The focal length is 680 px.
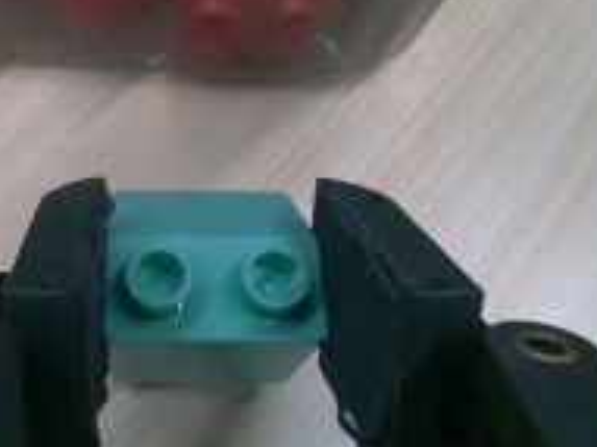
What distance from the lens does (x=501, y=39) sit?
18.2 centimetres

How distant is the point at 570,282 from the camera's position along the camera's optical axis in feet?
0.508

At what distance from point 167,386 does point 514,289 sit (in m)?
0.074

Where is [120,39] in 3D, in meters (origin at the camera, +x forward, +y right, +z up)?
(0.140, -0.038, 0.040)

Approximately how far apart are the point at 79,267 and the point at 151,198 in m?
0.033

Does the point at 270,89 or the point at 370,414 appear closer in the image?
the point at 370,414

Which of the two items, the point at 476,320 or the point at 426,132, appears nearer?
the point at 476,320

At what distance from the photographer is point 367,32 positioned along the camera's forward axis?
0.143 metres

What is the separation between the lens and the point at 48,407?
72 millimetres

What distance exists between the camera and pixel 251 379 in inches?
4.72

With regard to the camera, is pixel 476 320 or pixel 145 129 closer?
pixel 476 320

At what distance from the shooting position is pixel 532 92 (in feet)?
0.578

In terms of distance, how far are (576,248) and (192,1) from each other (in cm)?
9.6

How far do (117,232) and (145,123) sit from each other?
0.065 meters

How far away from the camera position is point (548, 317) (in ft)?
0.493

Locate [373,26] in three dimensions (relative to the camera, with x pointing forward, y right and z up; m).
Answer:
(0.142, 0.014, 0.040)

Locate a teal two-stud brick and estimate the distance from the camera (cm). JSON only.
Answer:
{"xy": [210, 282], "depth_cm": 8.7}

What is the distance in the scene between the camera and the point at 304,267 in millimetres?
90
